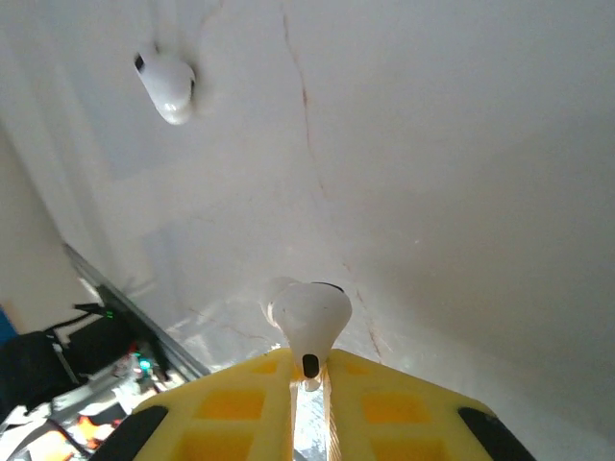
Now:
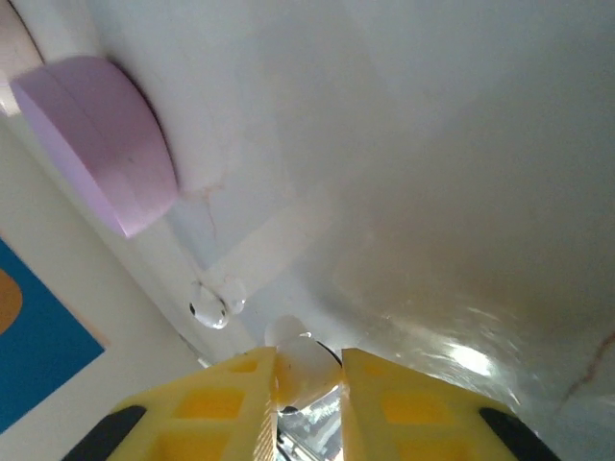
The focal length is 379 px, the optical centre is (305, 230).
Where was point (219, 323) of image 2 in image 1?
[178, 103]
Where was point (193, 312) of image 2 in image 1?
[139, 66]
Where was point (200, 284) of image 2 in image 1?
[155, 50]
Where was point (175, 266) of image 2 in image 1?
[110, 40]
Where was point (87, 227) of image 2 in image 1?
out of view
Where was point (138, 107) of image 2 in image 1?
out of view
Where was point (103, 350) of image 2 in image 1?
out of view
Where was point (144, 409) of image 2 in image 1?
on the gripper
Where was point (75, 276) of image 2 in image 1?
out of view
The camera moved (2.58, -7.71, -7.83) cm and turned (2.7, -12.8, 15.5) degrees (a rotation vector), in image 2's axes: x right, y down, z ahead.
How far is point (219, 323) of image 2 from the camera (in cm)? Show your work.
In image 1: (178, 103)
Lens distortion: small
Without the rotation = (178, 103) rotated by (-2.7, 12.8, -15.5) degrees = (242, 154)
Shift in y = 154 - 323 = -169 px
Pixels from centre = 154 - 230 = -76 px
Depth = (focal length · move down - pixels from centre · move ahead) / shift = (379 · (-7.71) - (-76) · (-7.83)) / (-169) = (-2922.09 - 595.08) / (-169) = -3517.17 / (-169) = 20.8 cm
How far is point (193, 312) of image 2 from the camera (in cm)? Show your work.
In image 1: (139, 66)
Lens distortion: small
Without the rotation = (139, 66) rotated by (-2.7, 12.8, -15.5) degrees = (202, 133)
Shift in y = 133 - 312 = -179 px
Pixels from centre = 133 - 230 = -97 px
Depth = (focal length · move down - pixels from centre · move ahead) / shift = (379 · (-7.71) - (-97) · (-7.83)) / (-179) = (-2922.09 - 759.51) / (-179) = -3681.6 / (-179) = 20.6 cm
